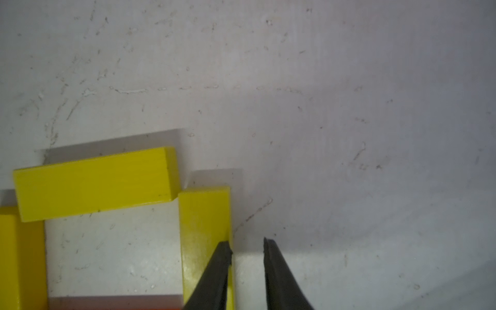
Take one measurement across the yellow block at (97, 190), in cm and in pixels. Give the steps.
True size ≈ 2.8 cm
Edge pixels: (93, 158), (101, 210)
Size in pixels = √((101 − 93)² + (210 − 158)²) = 53 px
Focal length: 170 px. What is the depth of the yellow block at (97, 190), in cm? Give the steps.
Depth = focal length × true size ÷ size in pixels = 170 × 2.8 ÷ 53 = 9.0 cm
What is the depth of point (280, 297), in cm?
6.1
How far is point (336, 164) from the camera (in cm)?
11.1
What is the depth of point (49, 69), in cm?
11.2
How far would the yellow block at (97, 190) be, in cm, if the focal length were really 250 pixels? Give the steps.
Depth = focal length × true size ÷ size in pixels = 250 × 2.8 ÷ 53 = 13.2 cm
